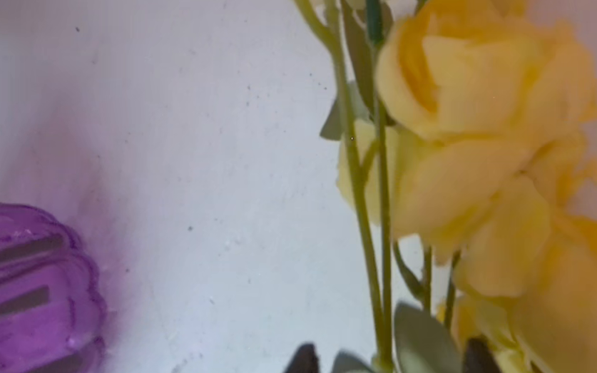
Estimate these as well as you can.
More than 5cm between the camera and the spot at pixel (502, 351)?
Yes
More than 55cm between the camera and the spot at pixel (17, 105)?
No
More than 50cm between the camera and the spot at pixel (262, 257)?
No
More than 60cm between the camera and the spot at pixel (160, 140)?
No
More than 50cm between the camera and the spot at pixel (324, 141)?
No
More than 30cm between the camera and the spot at pixel (244, 228)?
No
How far away does the spot at pixel (165, 127) sit from the point where this was shot? Answer in a sentence.
The depth is 22.7cm.
